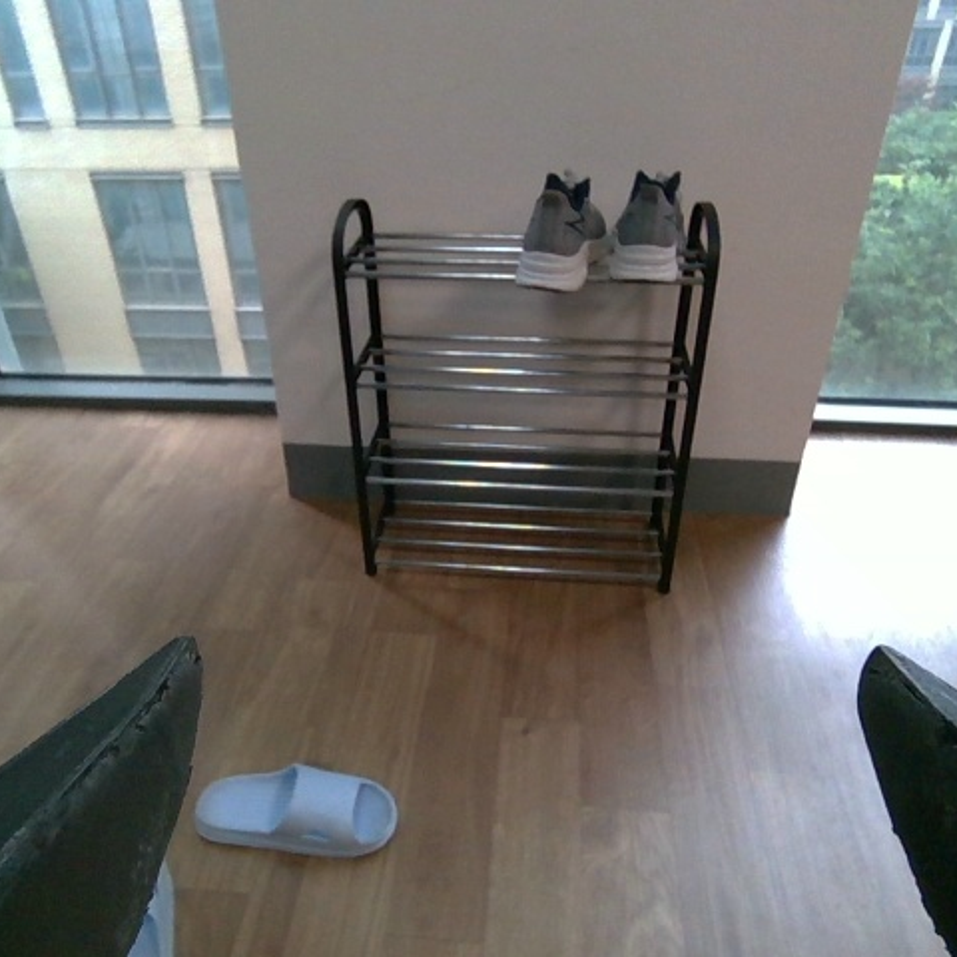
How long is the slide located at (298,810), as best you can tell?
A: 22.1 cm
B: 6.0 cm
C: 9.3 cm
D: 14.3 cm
A: 22.1 cm

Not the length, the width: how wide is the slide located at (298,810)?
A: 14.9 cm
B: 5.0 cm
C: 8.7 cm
C: 8.7 cm

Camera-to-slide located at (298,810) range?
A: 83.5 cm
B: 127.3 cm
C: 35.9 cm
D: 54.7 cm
A: 83.5 cm

